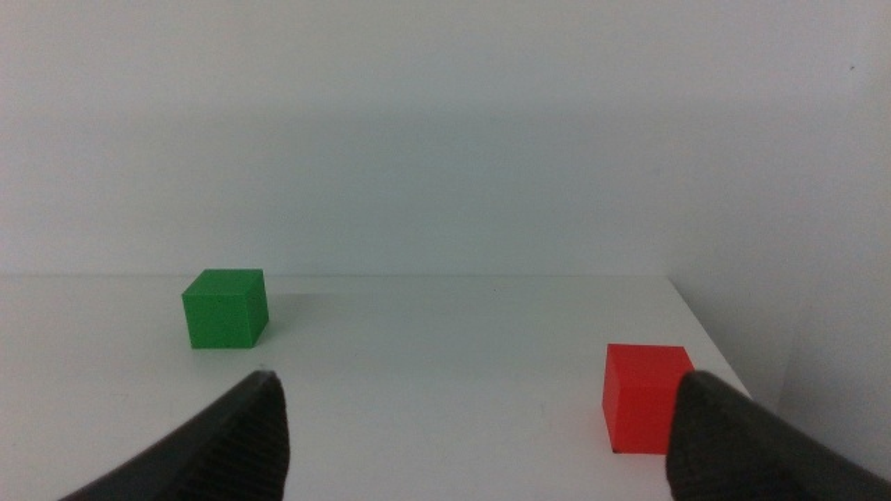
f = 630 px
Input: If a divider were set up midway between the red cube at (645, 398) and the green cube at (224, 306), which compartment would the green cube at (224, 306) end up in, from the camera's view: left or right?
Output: left
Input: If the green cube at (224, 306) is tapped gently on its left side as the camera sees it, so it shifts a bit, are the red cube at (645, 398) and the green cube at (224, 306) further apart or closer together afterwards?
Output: closer together
